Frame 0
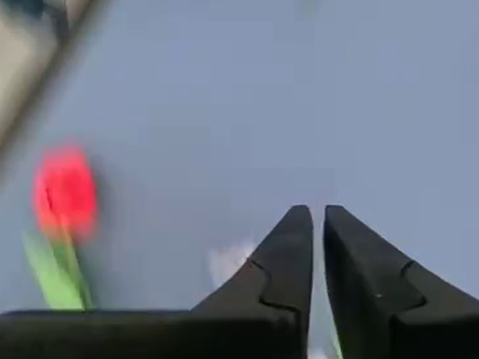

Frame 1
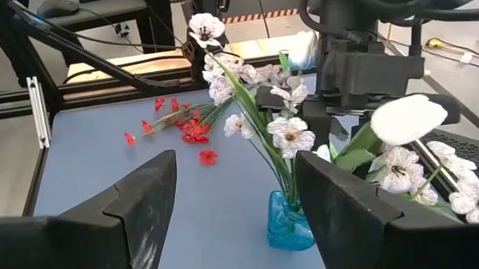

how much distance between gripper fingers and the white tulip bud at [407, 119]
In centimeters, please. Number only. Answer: 15.8
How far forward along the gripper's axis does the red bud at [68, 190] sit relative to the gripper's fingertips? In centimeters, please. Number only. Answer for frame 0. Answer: 14.8
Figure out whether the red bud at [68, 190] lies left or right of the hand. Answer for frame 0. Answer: left
